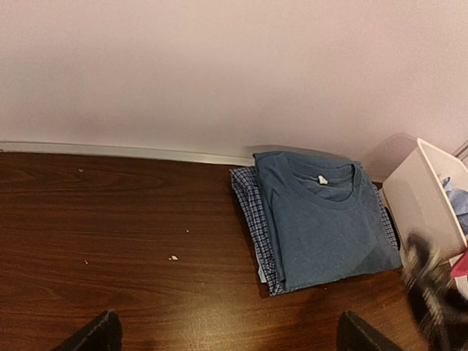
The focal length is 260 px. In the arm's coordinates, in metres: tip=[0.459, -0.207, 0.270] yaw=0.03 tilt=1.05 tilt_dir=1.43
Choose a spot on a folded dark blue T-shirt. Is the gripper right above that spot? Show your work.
Folded dark blue T-shirt: at (320, 217)
Spot straight below the gripper: (171, 343)
Gap right in the picture ~ 0.203 m
Gap up in the picture ~ 0.183 m
Picture right, in the arm's axes = (cos(yaw), sin(yaw)) = (cos(0.03), sin(0.03)) = (1.000, 0.030)
Picture up, in the arm's axes = (-sin(yaw), cos(yaw)) = (-0.030, 1.000)
Move = gap right * picture right + gap up * picture up = 0.203 * (1.000, 0.030) + 0.183 * (-0.030, 1.000) = (0.198, 0.189) m
New position = tip + move = (0.459, -0.207) + (0.198, 0.189) = (0.657, -0.018) m
Distance to move = sqrt(0.198**2 + 0.189**2) = 0.274 m
Lined up (within 0.02 m)? 0.274 >= 0.02, so no
